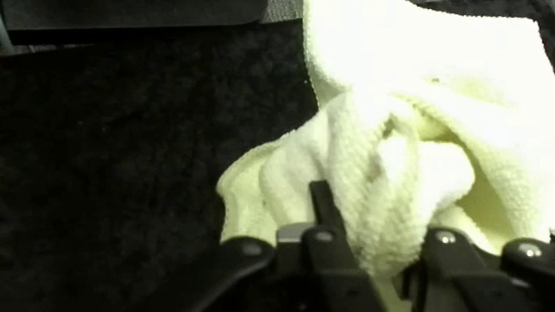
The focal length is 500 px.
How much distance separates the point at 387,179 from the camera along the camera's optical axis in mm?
141

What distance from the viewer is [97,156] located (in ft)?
0.660

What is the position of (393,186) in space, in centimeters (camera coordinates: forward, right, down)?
(14.0, 3.2, 0.8)

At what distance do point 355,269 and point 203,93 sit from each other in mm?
136

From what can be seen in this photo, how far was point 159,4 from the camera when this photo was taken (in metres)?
0.243

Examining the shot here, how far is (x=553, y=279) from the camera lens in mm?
114

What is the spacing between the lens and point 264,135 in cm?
22.1

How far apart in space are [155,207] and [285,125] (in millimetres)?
67

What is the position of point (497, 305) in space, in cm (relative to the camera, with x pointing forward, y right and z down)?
(9.5, 4.1, 2.8)

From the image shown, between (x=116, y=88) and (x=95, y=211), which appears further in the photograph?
(x=116, y=88)

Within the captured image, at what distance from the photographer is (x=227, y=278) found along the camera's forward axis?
108mm

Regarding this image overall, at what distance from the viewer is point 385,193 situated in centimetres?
14.0

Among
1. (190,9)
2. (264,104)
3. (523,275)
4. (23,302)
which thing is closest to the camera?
(523,275)

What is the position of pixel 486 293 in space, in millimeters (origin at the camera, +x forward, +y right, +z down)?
(98, 40, 27)

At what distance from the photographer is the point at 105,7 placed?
0.233m

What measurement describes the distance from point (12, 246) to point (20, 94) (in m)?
0.062

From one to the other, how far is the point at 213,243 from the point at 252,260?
8.6cm

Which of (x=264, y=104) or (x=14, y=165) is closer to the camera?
(x=14, y=165)

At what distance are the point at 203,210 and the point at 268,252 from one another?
0.087 metres

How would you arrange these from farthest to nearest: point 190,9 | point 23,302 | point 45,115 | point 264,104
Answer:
point 190,9, point 264,104, point 45,115, point 23,302

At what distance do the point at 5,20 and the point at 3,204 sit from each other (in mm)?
84

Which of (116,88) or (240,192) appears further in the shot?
(116,88)

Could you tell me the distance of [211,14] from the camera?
0.819ft
